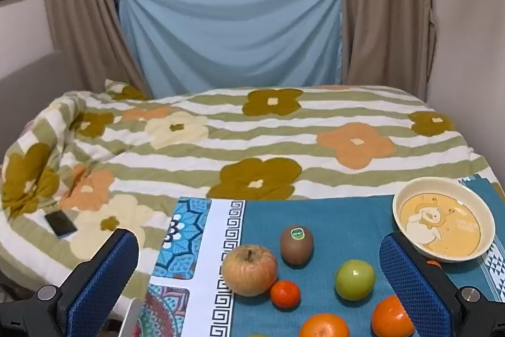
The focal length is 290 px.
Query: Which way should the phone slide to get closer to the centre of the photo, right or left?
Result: Right
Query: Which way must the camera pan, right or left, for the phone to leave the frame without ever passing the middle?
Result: Right
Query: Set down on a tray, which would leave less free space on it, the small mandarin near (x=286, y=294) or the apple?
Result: The apple
